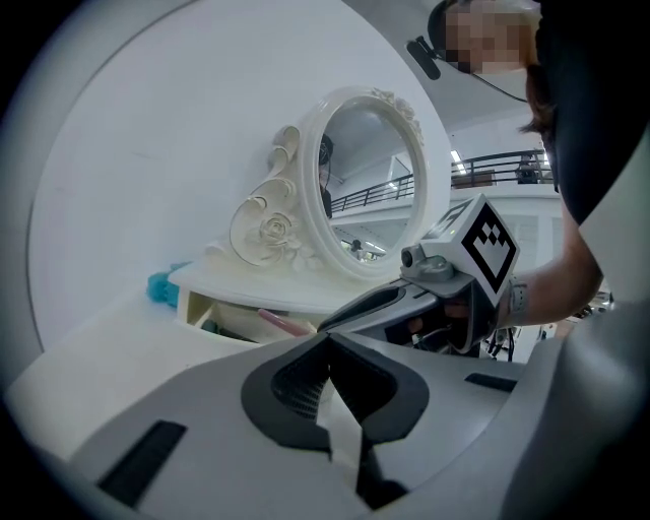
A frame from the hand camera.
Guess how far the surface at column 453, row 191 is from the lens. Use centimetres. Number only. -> 220
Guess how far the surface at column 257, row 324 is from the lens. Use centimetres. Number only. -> 20
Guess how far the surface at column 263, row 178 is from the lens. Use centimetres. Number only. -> 30
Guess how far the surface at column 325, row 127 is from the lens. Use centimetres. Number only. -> 29
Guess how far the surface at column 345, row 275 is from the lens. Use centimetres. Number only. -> 39
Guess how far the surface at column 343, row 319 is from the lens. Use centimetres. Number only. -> 14
